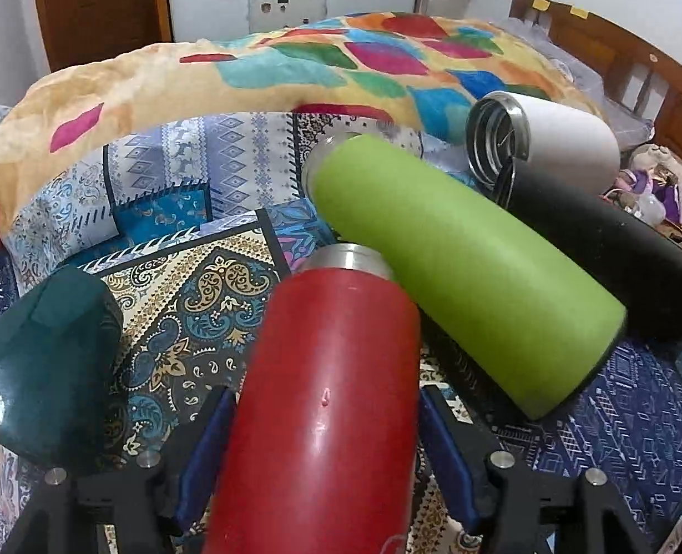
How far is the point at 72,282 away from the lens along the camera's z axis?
12.0 cm

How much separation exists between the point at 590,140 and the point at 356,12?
1952 mm

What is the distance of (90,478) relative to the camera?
58 millimetres

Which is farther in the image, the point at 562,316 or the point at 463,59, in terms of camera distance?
the point at 463,59

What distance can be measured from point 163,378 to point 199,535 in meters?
0.076

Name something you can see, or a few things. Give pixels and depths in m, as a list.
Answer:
- patterned cloth (182,313): 0.168 m
- red flask (321,430): 0.083 m
- dark teal cup (38,369): 0.083 m

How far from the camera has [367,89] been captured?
0.460 m

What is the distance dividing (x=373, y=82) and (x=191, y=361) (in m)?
0.503

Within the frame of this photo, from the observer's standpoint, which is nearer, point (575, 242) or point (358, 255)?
point (358, 255)

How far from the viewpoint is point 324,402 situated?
0.288ft

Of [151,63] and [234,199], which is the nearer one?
[234,199]

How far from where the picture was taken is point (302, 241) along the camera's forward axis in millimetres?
205

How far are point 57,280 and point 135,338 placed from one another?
55 mm

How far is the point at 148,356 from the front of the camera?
0.489 feet

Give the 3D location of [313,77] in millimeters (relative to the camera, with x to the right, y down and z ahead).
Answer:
(-35, -278, 417)

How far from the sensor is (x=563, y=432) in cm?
12.8

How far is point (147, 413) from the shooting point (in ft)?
0.425

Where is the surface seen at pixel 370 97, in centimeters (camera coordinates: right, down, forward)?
(4.5, -26.2, 44.8)
